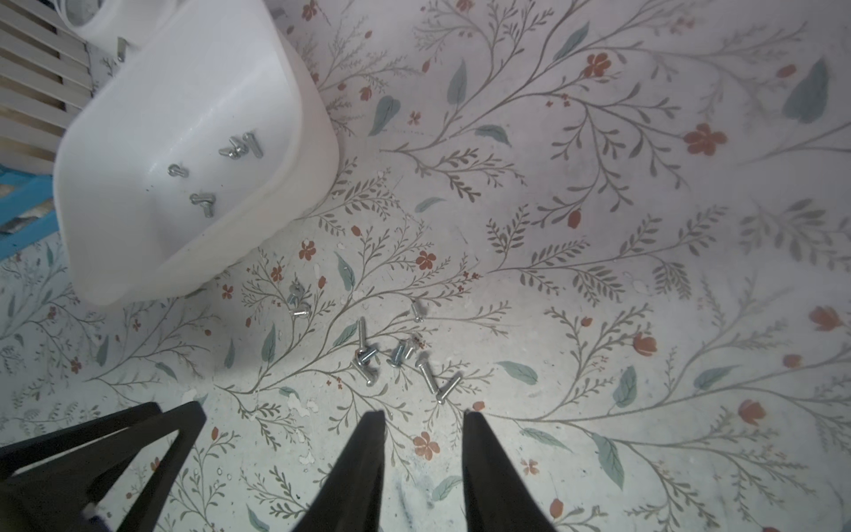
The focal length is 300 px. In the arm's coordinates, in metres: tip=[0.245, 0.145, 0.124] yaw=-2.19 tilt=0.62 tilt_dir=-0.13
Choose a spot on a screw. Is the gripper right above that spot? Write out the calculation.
Screw: pixel (456, 379)
Where the gripper would land: (477, 353)
Gap right in the picture ≈ -0.013 m
Gap up in the picture ≈ -0.018 m
Picture right, in the arm's axes = (cos(yaw), sin(yaw)) = (cos(-2.19), sin(-2.19)) = (-0.580, -0.814)
Picture up, in the arm's axes = (-sin(yaw), cos(yaw)) = (0.814, -0.580)
Move = gap right × picture right + gap up × picture up = -0.013 × (-0.580, -0.814) + (-0.018) × (0.814, -0.580) = (-0.007, 0.021) m
Goal = tip + move = (0.245, 0.145) + (-0.007, 0.021) = (0.238, 0.166) m
Length of the move = √((-0.007)² + 0.021²) = 0.022 m
Lined up (within 0.02 m)? 0.022 ≥ 0.02, so no
